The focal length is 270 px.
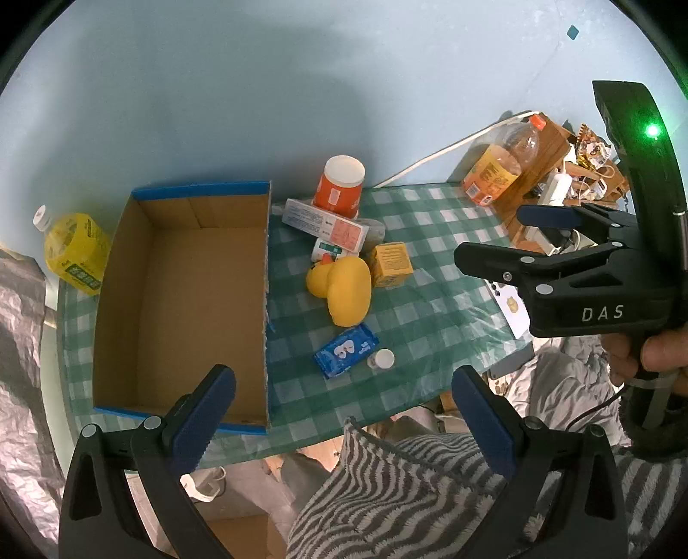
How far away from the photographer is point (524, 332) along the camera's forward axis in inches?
15.61

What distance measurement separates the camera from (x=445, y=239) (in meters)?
0.443

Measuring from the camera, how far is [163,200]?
30.2cm

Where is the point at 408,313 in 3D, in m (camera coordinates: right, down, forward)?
(0.103, 0.039, 0.389)

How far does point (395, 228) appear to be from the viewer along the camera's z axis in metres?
0.433

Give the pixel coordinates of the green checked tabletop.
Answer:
(430, 275)

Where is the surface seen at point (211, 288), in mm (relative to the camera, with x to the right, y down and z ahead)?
(-186, 0, 348)

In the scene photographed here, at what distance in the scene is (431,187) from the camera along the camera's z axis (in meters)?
0.482

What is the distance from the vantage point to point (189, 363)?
0.308m

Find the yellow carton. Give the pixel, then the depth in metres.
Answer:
(390, 263), 0.351 metres

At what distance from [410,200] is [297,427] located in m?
0.423

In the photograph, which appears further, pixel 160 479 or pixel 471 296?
pixel 471 296

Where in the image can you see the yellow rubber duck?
[344,293]

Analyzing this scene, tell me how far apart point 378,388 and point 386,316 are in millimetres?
106

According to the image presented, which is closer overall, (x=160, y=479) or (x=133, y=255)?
(x=160, y=479)

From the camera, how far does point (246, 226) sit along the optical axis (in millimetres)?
381

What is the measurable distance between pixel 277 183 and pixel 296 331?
0.230m

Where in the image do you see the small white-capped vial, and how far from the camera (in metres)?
(382, 359), 0.339 metres

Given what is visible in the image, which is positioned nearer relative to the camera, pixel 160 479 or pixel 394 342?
pixel 160 479

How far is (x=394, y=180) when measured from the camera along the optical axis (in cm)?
45.3

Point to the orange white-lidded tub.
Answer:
[339,184]

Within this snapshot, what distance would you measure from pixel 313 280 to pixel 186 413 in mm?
283

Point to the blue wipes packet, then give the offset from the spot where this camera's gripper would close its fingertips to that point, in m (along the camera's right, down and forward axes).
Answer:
(346, 351), offset (0.007, 0.046, 0.201)
